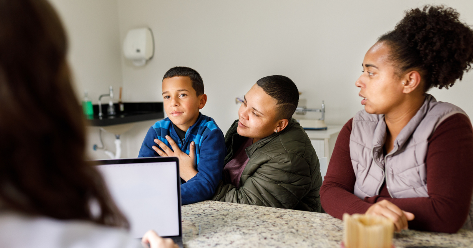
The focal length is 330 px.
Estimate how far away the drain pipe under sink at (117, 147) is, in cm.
353.9
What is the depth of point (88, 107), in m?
3.36
